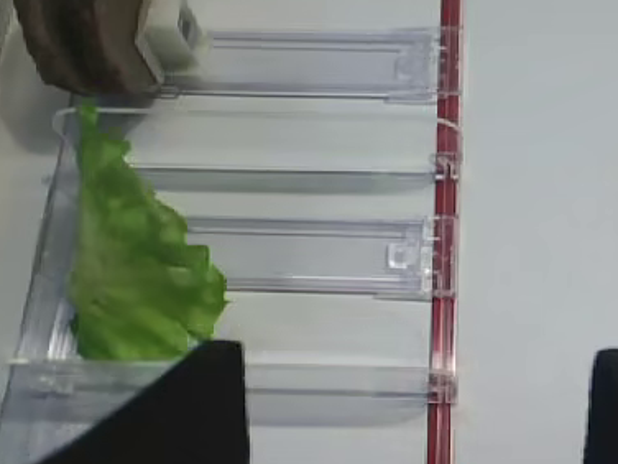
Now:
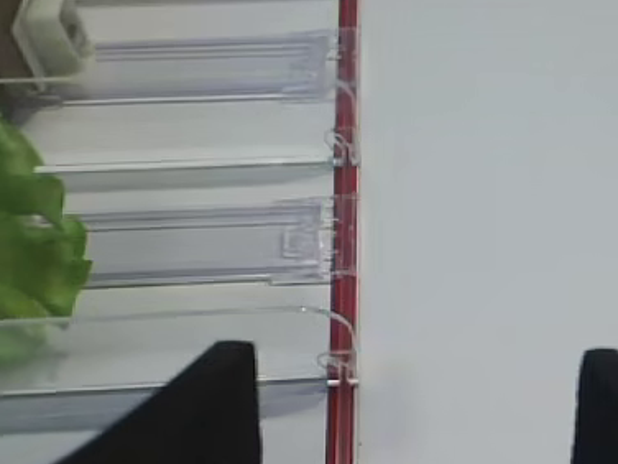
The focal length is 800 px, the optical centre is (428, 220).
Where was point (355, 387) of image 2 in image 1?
[453, 403]
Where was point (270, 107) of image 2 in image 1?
[373, 108]
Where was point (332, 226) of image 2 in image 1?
[433, 245]
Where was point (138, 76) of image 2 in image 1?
[248, 67]
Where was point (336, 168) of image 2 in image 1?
[437, 181]
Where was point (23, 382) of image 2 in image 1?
hidden
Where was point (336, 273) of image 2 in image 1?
[436, 293]
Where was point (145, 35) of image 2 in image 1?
[252, 20]
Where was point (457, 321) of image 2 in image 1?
[545, 346]
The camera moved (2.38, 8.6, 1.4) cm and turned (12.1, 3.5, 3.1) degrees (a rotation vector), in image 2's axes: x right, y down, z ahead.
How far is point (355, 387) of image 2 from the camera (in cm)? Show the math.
Match in image 1: (453, 403)
Lens distortion: small
Without the rotation = (453, 403) rotated by (-12.1, -3.5, -3.1) degrees = (419, 592)
Parallax in y = 592 − 387 = 205 px
Pixels from centre = 592 − 220 = 372 px
Depth = (focal length × move down − pixels from centre × move ahead) / parallax = (800 × 8.6 − 372 × 1.4) / 205 = (6880 − 520.8) / 205 = 6359.2 / 205 = 31.0 cm
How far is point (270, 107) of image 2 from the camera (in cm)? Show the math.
Match in image 1: (373, 108)
Lens distortion: small
Without the rotation = (373, 108) rotated by (-12.1, -3.5, -3.1) degrees = (323, 282)
Parallax in y = 282 − 107 = 175 px
Pixels from centre = 282 − 220 = 62 px
Depth = (focal length × move down − pixels from centre × move ahead) / parallax = (800 × 8.6 − 62 × 1.4) / 175 = (6880 − 86.8) / 175 = 6793.2 / 175 = 38.8 cm
